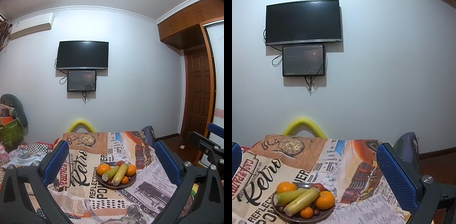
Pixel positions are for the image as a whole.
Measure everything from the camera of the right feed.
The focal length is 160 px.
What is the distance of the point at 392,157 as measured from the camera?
0.107 m

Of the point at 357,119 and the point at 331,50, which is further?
the point at 357,119

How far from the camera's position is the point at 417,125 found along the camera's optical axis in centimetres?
169.0

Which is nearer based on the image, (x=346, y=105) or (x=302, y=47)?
(x=302, y=47)

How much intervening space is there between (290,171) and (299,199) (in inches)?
9.68

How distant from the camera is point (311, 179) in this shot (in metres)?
0.584

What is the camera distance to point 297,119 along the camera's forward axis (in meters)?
1.536

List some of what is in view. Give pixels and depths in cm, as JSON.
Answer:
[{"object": "dark round plate", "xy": [325, 214], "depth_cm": 39.4}, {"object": "small tangerine", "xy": [307, 212], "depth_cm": 37.6}, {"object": "retro newspaper-print cloth", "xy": [266, 177], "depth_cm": 52.7}]

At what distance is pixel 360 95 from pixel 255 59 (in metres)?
1.111

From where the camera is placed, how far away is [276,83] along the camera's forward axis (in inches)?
57.31

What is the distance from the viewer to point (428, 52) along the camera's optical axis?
1530 mm

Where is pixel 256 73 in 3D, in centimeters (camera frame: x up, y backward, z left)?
(38.6, -141.0, 86.1)

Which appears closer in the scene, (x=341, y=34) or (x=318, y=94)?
(x=341, y=34)

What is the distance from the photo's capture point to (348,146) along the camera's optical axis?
0.800 m

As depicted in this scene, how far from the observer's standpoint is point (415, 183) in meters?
0.079

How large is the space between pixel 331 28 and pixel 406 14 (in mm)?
870

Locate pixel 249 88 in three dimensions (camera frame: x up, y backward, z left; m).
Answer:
(0.232, -1.432, 0.952)

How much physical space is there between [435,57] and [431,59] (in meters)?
0.070
